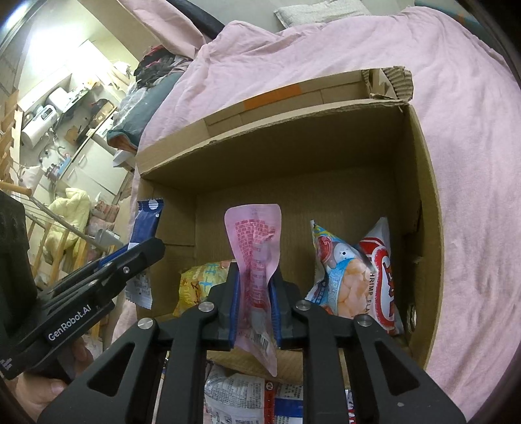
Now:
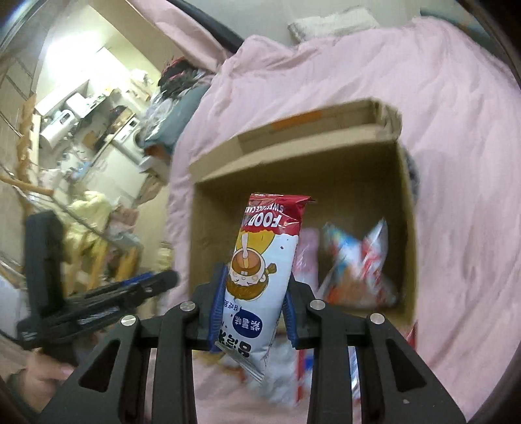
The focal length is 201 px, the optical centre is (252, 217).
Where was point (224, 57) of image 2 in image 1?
[203, 43]
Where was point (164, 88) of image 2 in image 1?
[139, 77]
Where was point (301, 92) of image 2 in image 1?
[281, 75]
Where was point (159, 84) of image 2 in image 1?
[135, 73]
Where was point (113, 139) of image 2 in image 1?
[94, 134]
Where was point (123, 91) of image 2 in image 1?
[105, 84]
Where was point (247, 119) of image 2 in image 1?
[220, 105]
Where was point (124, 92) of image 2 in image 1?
[106, 85]
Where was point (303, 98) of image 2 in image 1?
[284, 81]
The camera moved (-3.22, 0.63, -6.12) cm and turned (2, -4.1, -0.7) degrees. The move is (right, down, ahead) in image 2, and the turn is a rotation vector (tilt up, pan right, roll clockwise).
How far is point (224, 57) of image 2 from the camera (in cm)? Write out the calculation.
Match in image 1: (203, 43)
Lens distortion: too large to triangulate
Estimated depth ≈ 78.8 cm
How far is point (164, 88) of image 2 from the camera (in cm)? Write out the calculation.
Match in image 1: (139, 77)
Lens distortion: too large to triangulate
Estimated depth ≈ 76.6 cm
